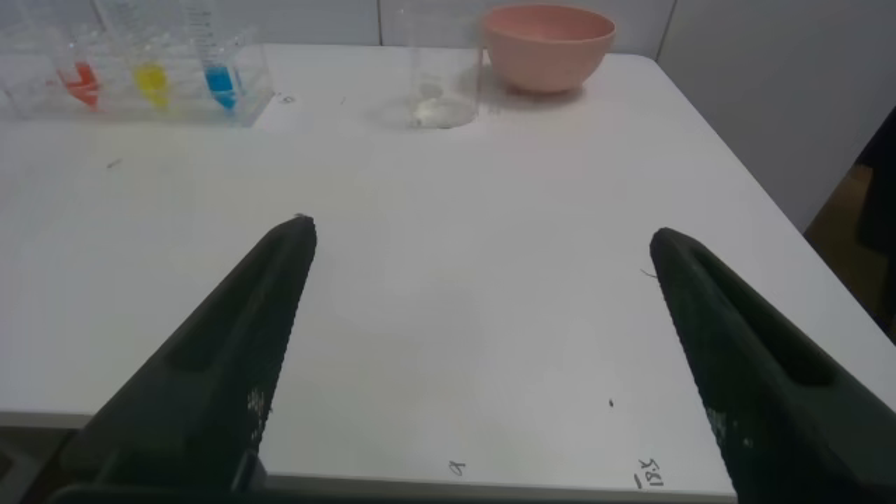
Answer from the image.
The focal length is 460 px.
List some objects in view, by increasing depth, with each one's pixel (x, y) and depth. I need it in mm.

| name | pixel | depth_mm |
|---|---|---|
| clear plastic test tube | [203, 25] | 408 |
| clear glass beaker | [445, 48] | 434 |
| clear plastic tube rack | [165, 60] | 443 |
| pink bowl | [535, 48] | 463 |

